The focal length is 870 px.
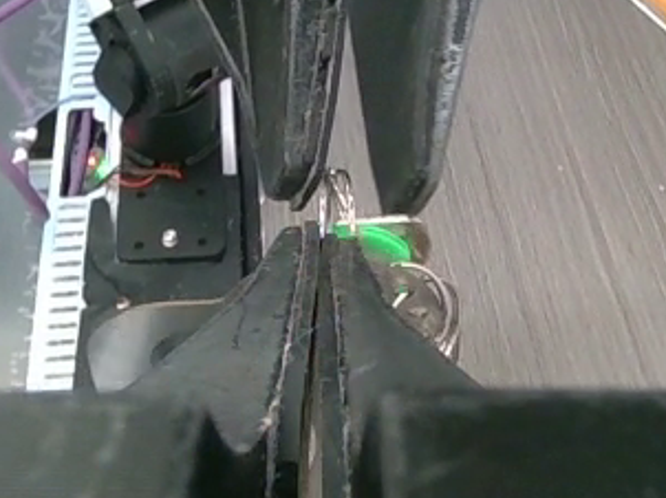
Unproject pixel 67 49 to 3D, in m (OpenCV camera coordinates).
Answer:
(-0.204, -0.153, 0.648)

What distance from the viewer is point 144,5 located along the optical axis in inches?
18.59

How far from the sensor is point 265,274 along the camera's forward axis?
121mm

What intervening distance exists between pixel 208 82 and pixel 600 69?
0.336 meters

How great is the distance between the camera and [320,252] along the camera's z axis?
134 mm

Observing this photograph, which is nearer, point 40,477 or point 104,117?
point 40,477

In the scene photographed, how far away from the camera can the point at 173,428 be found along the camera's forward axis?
0.127 feet

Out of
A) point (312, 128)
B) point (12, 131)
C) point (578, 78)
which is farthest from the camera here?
point (578, 78)

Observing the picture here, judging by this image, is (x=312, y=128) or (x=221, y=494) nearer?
(x=221, y=494)

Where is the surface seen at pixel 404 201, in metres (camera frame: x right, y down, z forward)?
(0.014, -0.010, 0.169)

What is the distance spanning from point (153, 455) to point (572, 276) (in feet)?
1.829

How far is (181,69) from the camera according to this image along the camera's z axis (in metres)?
0.482

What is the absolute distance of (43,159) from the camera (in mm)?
595

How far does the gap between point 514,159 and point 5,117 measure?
14.47 inches

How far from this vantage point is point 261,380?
0.085 m

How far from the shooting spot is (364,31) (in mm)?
191

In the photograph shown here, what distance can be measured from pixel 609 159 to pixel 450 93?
0.494m

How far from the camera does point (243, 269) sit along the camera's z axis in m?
0.565

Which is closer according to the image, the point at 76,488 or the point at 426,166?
the point at 76,488

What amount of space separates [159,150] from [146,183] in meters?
0.025

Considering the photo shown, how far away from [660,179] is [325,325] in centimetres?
56.6

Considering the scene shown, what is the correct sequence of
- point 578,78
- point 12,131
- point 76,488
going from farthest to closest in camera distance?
point 578,78 > point 12,131 > point 76,488

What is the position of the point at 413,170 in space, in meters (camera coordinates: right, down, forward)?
(0.016, -0.015, 0.166)
